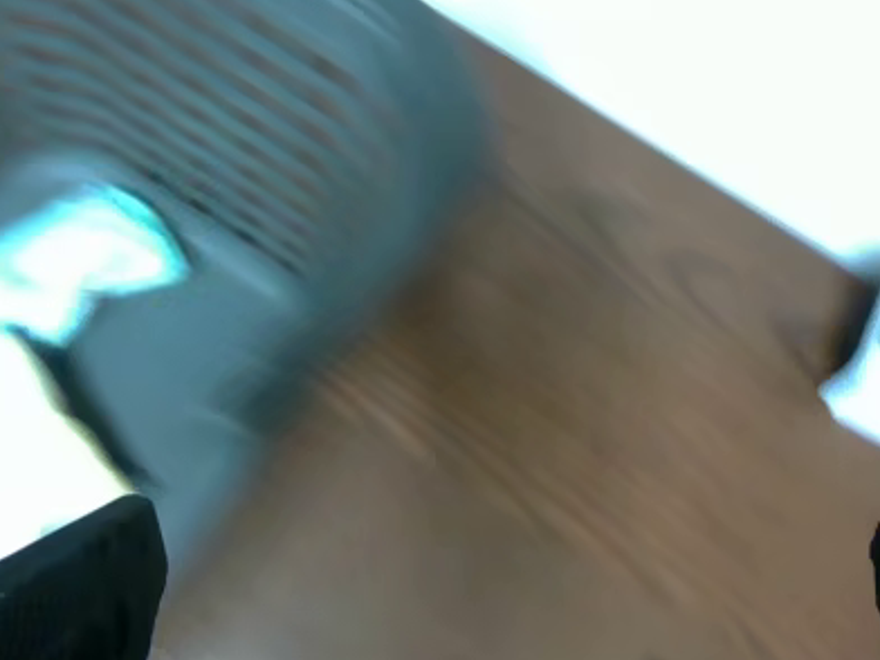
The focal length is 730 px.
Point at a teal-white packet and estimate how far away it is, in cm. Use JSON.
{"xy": [72, 245], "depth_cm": 42.0}
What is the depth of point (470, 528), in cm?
48.0
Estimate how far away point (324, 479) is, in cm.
46.7
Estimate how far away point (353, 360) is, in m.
0.504
